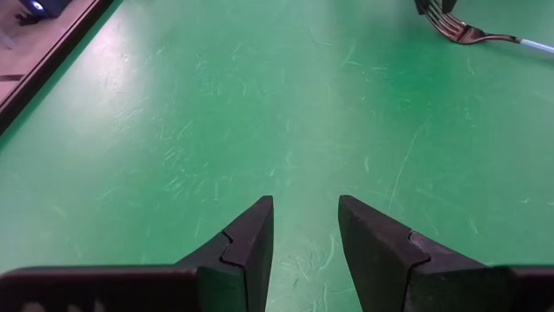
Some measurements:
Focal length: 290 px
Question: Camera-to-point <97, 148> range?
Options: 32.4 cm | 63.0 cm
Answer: 32.4 cm

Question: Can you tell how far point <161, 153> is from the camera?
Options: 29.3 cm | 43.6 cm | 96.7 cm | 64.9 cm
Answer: 29.3 cm

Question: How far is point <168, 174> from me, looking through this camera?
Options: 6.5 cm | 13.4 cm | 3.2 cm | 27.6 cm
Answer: 27.6 cm

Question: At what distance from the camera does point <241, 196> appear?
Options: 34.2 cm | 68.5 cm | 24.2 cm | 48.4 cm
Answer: 24.2 cm

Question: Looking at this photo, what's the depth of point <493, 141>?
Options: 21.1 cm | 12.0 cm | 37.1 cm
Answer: 21.1 cm

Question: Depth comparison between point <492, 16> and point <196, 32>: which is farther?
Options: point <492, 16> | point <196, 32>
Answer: point <196, 32>

